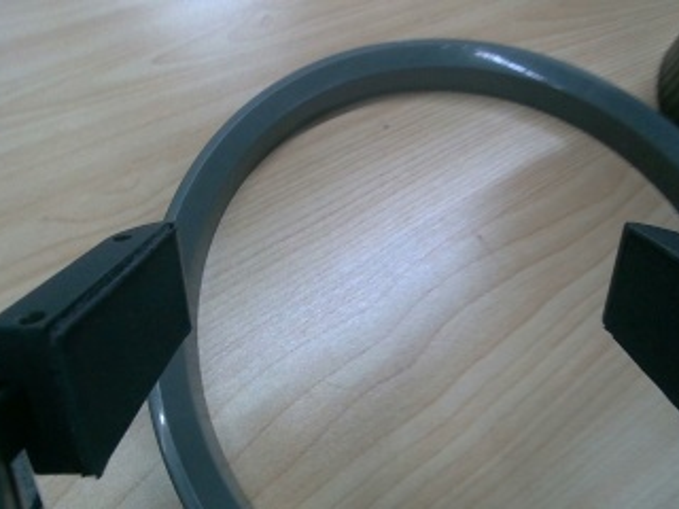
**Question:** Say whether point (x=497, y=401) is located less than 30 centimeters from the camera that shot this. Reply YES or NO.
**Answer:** YES

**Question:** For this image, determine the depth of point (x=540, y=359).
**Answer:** Estimated at 18 centimeters.

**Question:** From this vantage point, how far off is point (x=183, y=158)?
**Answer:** 21 centimeters or so.

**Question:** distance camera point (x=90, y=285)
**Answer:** I'd estimate 7 centimeters.

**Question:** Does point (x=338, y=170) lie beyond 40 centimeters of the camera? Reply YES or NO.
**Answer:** NO

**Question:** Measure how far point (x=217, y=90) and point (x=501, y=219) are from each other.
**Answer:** The distance is about 15 centimeters.

